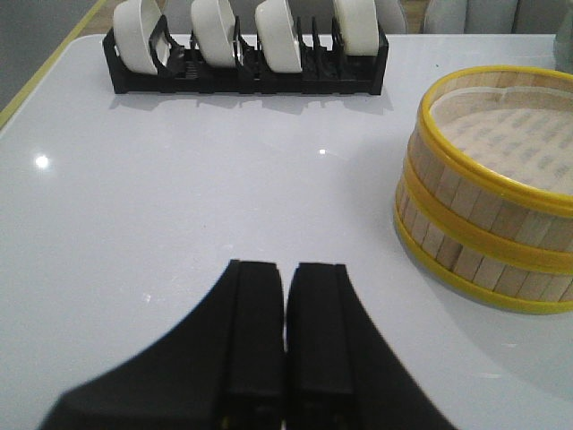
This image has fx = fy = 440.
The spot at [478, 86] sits 42.1 centimetres from the camera.
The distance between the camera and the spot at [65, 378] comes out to 33.9 centimetres.
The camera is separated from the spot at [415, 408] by 6.8 centimetres.
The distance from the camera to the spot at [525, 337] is 37.4 centimetres.
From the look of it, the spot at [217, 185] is 51.2 centimetres from the camera.
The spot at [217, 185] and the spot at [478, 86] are 29.4 centimetres apart.
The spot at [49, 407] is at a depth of 32.1 centimetres.
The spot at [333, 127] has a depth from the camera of 61.0 centimetres.
